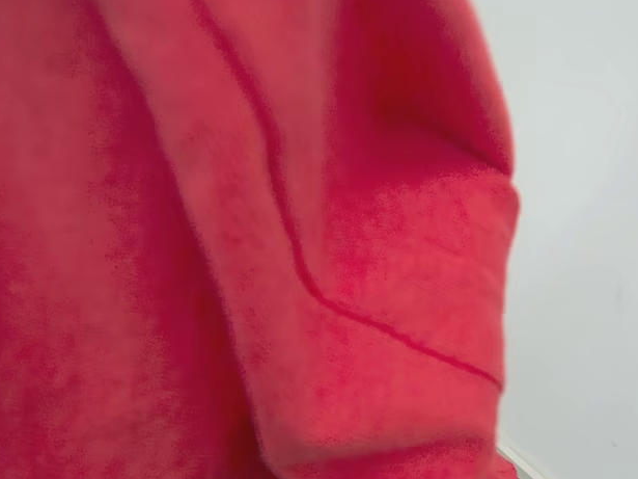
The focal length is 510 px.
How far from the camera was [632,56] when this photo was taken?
1.781 ft

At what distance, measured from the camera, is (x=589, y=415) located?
0.61 meters

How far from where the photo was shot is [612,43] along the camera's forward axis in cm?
56.3

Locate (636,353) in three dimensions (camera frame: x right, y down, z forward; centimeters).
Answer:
(38.3, 13.3, 54.9)

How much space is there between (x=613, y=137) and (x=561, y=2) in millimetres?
180

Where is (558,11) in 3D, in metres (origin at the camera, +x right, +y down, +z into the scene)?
(0.291, -0.278, 0.625)

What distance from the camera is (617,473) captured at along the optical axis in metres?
0.57

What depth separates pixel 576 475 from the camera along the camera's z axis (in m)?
0.64

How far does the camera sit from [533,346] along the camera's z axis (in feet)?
2.27

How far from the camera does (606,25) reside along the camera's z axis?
569 millimetres

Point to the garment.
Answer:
(103, 278)

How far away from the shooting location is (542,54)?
25.67 inches

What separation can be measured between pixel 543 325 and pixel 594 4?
401 millimetres
